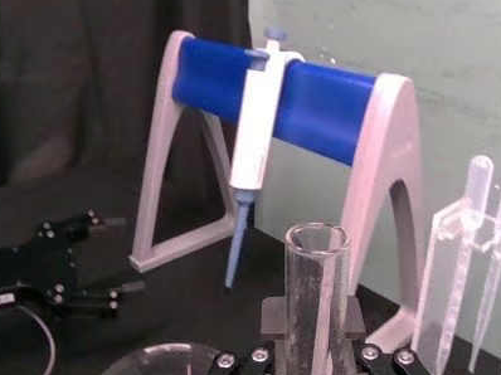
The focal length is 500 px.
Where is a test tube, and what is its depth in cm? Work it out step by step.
Position in the image: (311, 269)
Opposite edges: (287, 318), (345, 318)
Span in the image = 345 − 287 = 58 px
Physical span ≈ 1.6 cm
Depth = focal length × physical span ÷ span in the image = 500 × 1.6 ÷ 58 = 13.8 cm
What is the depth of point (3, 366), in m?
0.45
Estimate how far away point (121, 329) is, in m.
0.51
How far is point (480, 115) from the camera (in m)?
0.73
